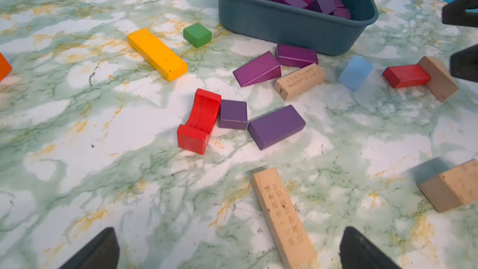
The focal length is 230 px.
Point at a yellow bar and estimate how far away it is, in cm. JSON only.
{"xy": [147, 44], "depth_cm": 30.3}
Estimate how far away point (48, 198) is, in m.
0.195
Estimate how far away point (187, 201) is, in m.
0.208
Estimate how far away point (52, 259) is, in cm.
17.1
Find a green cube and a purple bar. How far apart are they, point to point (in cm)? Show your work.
Green cube: pixel (196, 34), depth ≈ 33.1 cm
Purple bar: pixel (273, 127), depth ≈ 25.2 cm
Offset in the image plane ≈ 15.3 cm
Depth offset = 33.1 − 25.2 = 7.9 cm
Total distance = √(offset in the image plane² + depth offset²) = √(15.3² + 7.9²) = 17.2 cm
